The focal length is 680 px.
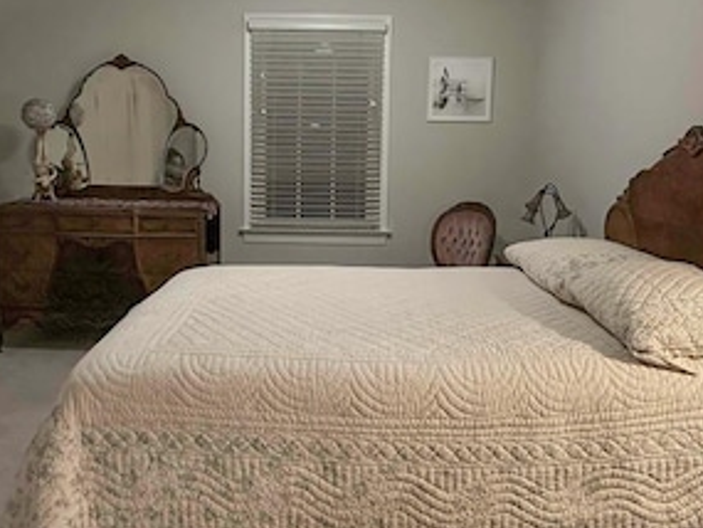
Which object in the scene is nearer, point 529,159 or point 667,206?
point 667,206

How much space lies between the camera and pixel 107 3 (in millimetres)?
4253

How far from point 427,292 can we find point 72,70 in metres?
3.09

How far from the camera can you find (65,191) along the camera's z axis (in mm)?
4371

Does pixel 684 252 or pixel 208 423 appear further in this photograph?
pixel 684 252

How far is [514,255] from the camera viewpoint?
301cm

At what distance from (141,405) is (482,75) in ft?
11.4

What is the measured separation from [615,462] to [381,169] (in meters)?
3.08

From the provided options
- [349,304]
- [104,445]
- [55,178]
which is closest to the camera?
[104,445]

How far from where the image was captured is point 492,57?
4.44 m

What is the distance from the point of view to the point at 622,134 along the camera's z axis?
3246 mm

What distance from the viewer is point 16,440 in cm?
301

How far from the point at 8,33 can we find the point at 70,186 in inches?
43.2

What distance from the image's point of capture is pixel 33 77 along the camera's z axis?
434cm

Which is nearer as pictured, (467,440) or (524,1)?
(467,440)

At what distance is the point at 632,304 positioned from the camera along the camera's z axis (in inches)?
76.3

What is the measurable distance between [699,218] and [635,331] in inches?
32.8

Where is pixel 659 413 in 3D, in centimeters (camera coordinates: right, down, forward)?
(75, 35, 174)

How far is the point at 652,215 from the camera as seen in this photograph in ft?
8.87

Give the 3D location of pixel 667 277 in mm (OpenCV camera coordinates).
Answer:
(931, 27, 2058)

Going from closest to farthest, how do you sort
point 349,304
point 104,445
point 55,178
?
point 104,445 → point 349,304 → point 55,178

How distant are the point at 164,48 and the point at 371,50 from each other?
1377mm

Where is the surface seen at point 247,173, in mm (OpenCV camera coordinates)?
(-711, -633, 4537)
